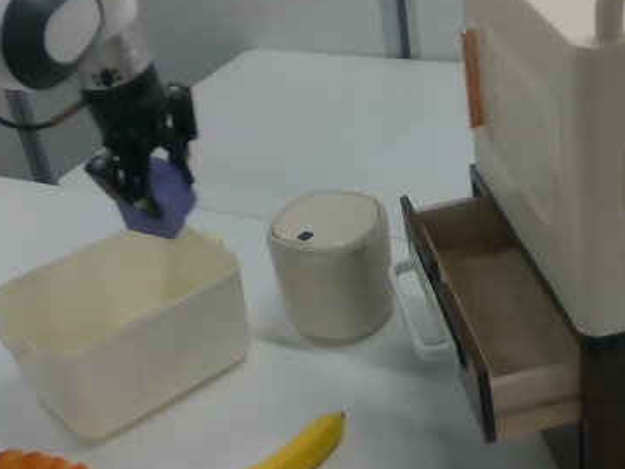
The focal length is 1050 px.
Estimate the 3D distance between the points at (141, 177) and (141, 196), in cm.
2.6
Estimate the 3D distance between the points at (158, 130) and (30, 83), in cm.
21.5
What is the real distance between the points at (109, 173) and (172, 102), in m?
0.109
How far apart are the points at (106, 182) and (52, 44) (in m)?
0.218
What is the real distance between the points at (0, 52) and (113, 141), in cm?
20.4
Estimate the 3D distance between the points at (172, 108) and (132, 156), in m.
0.075
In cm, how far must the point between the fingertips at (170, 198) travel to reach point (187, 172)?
3.3
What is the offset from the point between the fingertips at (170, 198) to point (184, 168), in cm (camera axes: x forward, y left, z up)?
-0.9, -1.6, 3.0
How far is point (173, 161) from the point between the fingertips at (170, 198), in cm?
3.9
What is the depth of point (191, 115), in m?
1.085
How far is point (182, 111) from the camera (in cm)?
107.6
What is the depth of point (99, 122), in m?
0.997
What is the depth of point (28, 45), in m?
0.815
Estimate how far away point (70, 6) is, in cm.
83.4
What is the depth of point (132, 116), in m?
0.987
